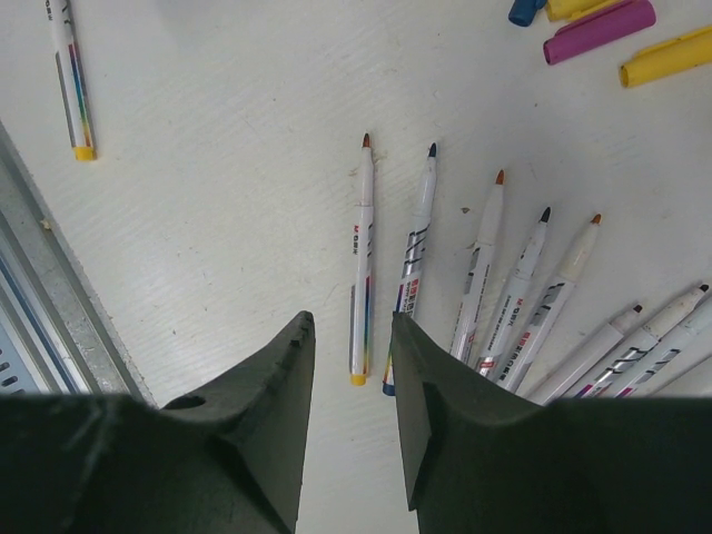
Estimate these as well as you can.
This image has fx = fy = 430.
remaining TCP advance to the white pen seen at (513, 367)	21 millimeters
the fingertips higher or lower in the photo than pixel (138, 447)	higher
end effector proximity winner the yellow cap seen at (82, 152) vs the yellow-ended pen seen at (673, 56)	the yellow-ended pen
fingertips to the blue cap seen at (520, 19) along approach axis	124 millimeters
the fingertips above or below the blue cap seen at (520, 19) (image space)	below
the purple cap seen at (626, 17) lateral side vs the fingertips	right
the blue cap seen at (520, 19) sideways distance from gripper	right: 73 millimeters
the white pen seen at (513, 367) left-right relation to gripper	right
